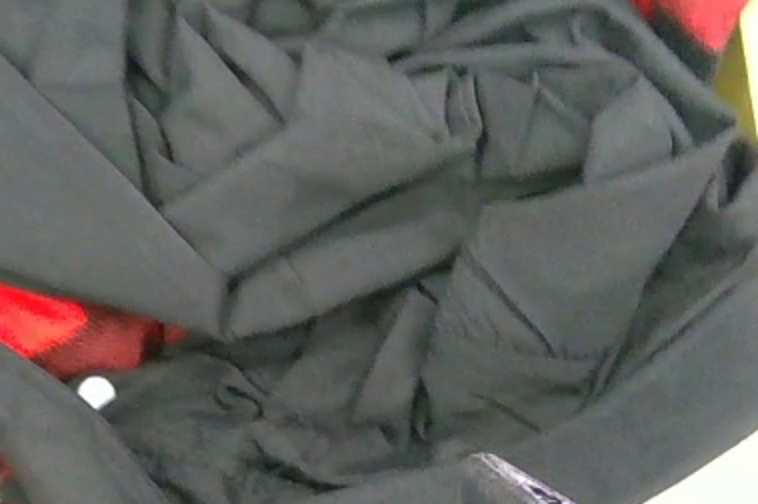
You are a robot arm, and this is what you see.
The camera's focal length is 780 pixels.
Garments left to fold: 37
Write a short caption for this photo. A crumpled heap of dark grey fabric with bits of red showing around it.
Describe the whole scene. Dark grey or black cloth lies in loose folds and fills most of the view. Patches of red show at the left and at the top right, next to a strip of yellow. There is a small white round spot at the lower left, a shiny dark object at the bottom edge and a pale surface in the bottom right corner.
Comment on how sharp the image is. The image is somewhat soft and grainy, though the larger folds in the cloth are still easy to make out.
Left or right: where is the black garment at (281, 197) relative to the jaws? Right
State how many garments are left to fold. There are 37 garments left to fold.
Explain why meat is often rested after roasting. Resting lets the juices settle back through the meat, so less runs out when it is carved.
